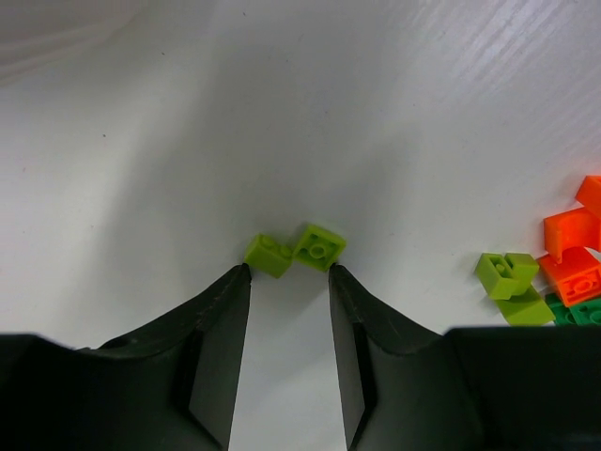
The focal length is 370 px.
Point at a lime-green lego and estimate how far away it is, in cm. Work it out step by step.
Position in the image: (266, 256)
Edges: (249, 246), (289, 266)
Size in pixels = √((289 - 249)² + (266 - 246)²) = 45 px
Actual size ≈ 1.7 cm
Distance = focal length · actual size / size in pixels = 370 · 1.7 / 45 = 14.0 cm
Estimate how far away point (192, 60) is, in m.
0.11
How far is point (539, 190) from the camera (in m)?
0.13
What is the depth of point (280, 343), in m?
0.17
